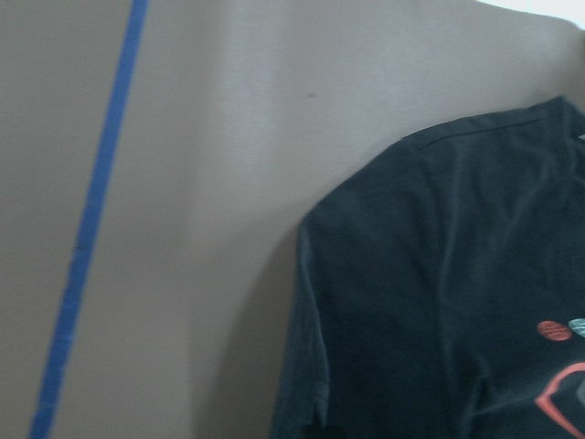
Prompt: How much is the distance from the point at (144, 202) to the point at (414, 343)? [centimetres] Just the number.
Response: 17.9

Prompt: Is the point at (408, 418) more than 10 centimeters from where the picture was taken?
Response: Yes

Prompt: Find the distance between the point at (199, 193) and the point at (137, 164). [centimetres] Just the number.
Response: 4.0

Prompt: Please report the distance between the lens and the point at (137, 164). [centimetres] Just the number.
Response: 25.2

